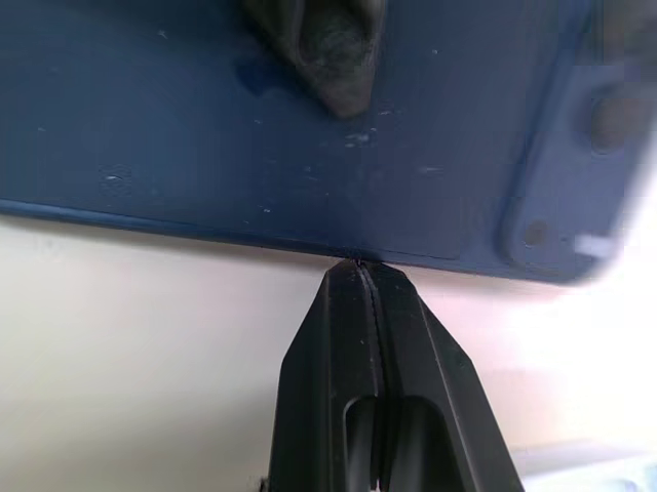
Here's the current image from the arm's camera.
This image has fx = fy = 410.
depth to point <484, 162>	9.5 cm
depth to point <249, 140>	7.9 cm
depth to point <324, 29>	6.6 cm
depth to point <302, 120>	8.0 cm
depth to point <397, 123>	8.6 cm
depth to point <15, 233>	8.0 cm
